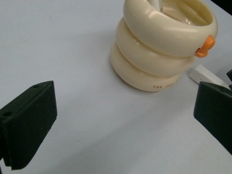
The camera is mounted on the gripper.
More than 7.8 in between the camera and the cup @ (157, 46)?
No
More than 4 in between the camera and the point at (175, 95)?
Yes
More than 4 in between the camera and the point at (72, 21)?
Yes
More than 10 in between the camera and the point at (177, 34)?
No
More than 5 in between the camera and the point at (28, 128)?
No
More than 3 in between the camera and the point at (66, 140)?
Yes
